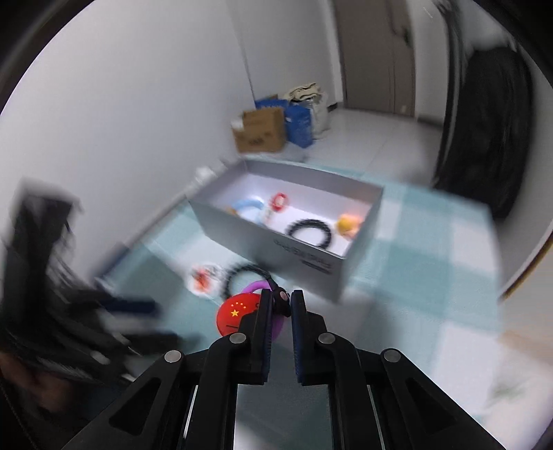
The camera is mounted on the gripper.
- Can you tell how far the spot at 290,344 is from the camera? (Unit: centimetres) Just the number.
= 15.3
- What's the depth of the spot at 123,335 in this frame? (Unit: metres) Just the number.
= 0.095
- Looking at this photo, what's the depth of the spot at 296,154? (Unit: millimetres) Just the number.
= 1168
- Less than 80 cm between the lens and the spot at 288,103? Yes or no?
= No.
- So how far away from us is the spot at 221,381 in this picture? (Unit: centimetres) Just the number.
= 5.2
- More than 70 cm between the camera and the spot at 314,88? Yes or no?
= Yes.
